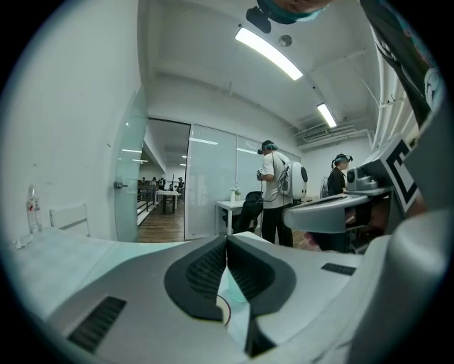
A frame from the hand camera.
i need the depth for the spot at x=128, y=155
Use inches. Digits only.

45.2

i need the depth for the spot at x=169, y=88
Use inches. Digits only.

69.1

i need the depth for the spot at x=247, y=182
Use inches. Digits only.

101.8

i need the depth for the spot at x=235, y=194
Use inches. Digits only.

86.1

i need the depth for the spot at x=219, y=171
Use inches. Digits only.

88.9

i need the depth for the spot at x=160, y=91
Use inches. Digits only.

66.1

